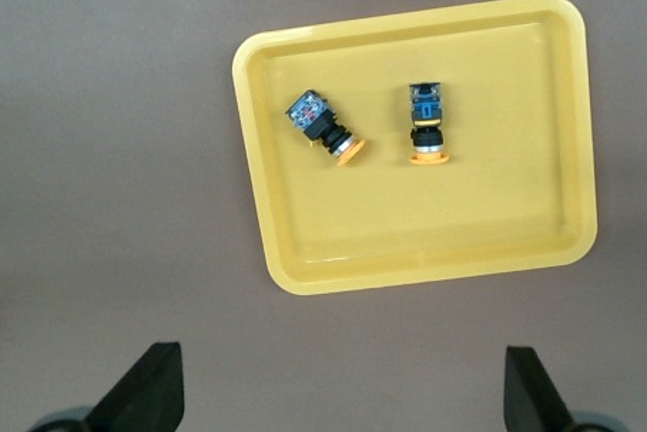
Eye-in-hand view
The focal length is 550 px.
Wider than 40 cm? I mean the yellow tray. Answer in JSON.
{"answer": false}

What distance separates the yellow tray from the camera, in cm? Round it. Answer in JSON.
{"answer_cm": 57}

